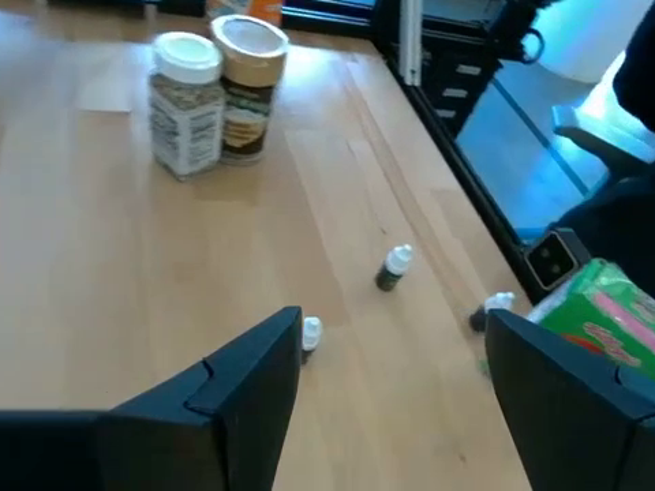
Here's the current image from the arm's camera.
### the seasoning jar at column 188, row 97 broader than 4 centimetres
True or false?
true

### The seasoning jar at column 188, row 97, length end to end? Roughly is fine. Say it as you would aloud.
eleven centimetres

